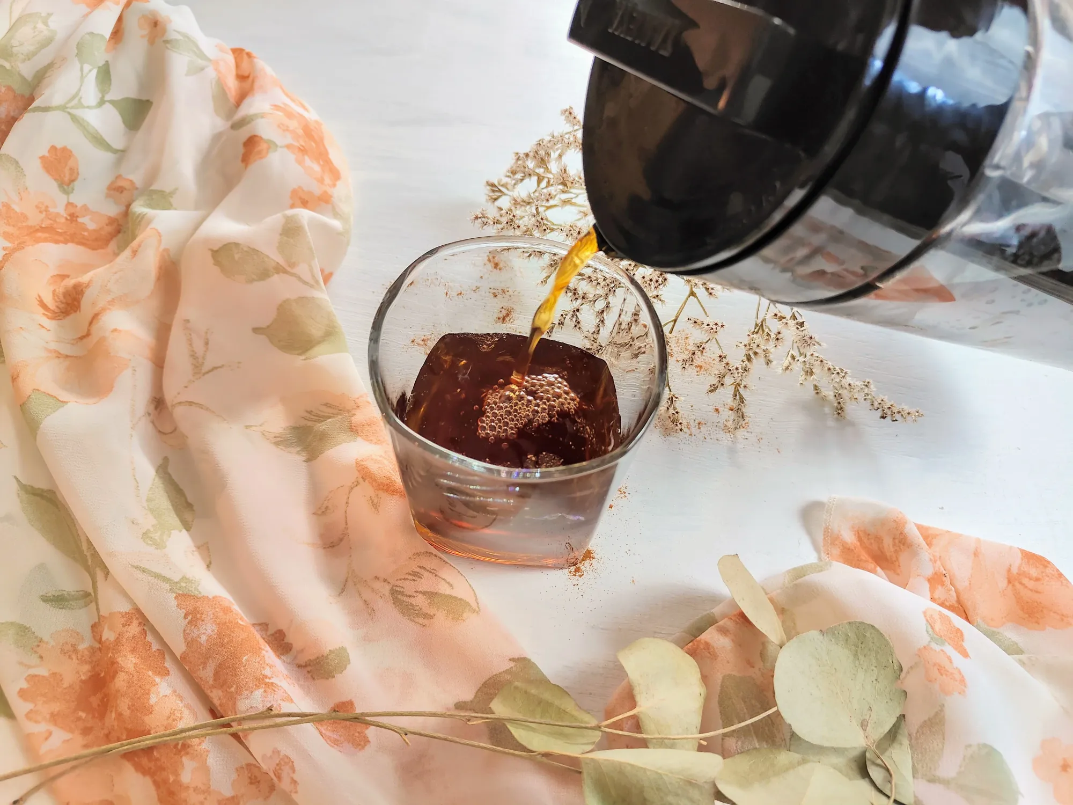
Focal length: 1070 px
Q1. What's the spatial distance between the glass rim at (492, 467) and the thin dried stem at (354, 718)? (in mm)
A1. Just about 71 mm.

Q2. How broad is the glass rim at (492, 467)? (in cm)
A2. About 8.2 cm.

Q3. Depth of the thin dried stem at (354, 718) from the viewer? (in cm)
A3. 26.5 cm.

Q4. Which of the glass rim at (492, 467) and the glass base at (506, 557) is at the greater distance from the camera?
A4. The glass base, by depth.

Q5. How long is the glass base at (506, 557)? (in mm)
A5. That's around 48 mm.

